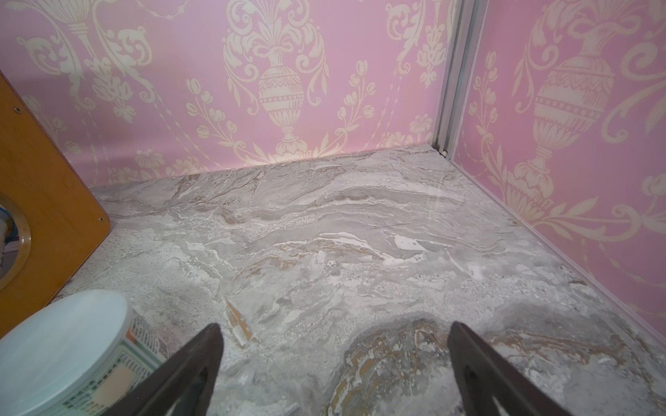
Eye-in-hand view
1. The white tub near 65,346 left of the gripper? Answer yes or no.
yes
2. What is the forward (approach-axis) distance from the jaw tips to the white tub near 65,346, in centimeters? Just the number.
2.0
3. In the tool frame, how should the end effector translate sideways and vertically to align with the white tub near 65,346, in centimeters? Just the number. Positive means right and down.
[-15.0, 3.6]
